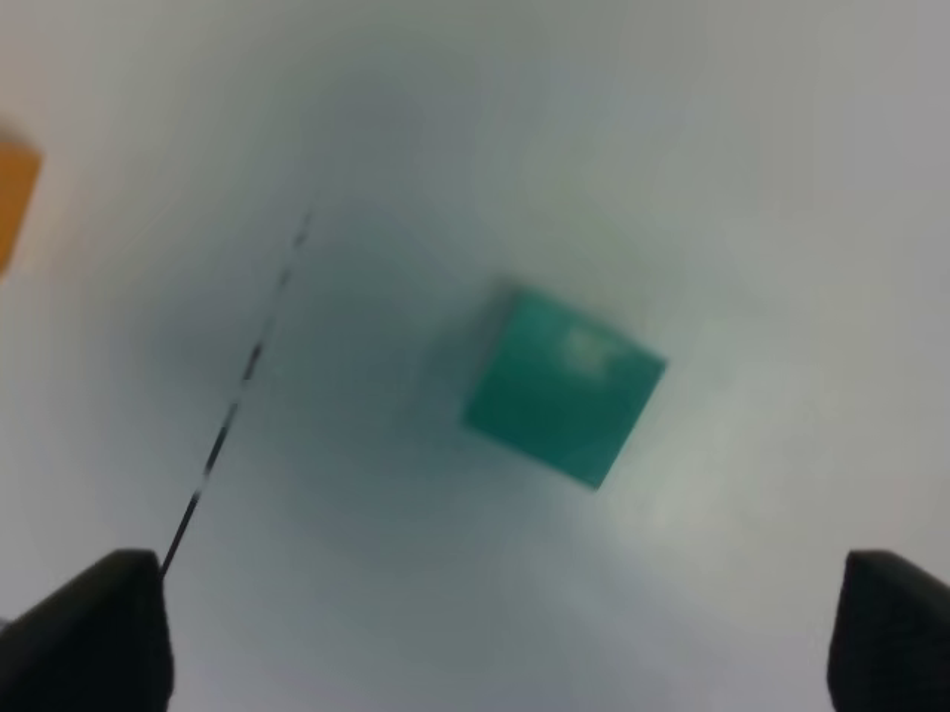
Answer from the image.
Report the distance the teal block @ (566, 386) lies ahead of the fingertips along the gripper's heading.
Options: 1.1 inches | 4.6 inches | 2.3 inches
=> 4.6 inches
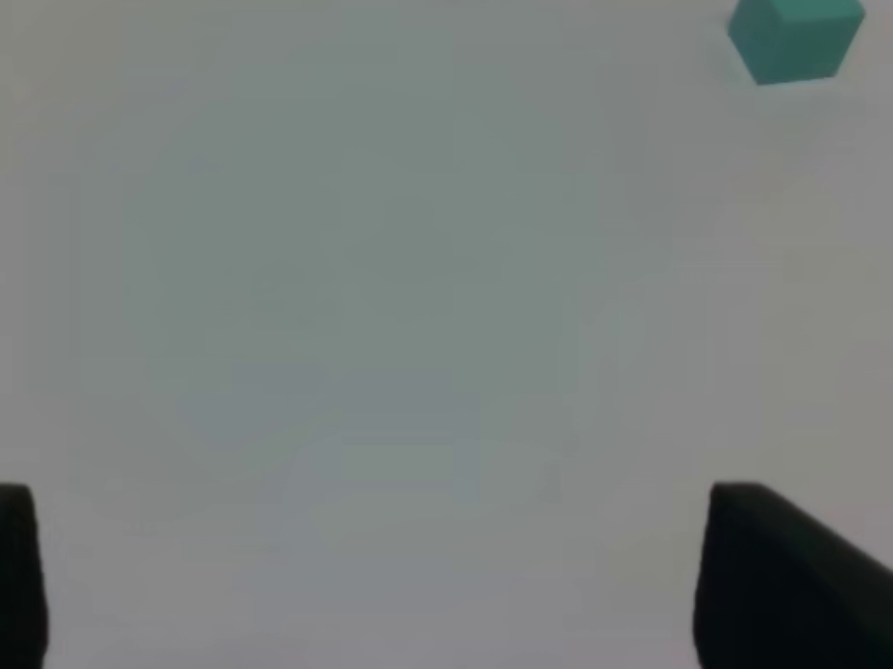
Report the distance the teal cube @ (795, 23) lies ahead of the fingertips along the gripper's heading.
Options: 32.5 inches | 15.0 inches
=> 15.0 inches
